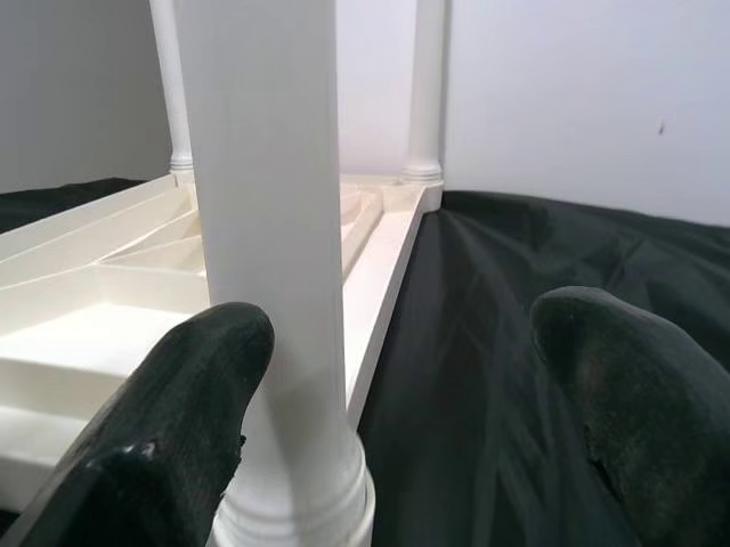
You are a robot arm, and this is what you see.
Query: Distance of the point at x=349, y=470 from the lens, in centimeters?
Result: The depth is 14.5cm.
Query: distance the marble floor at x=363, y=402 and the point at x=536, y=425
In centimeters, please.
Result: I can't tell, because I don't see any marble floor.
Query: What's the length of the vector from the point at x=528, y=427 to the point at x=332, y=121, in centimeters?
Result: Roughly 19.0cm in a straight line.
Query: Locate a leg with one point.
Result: x=268, y=227
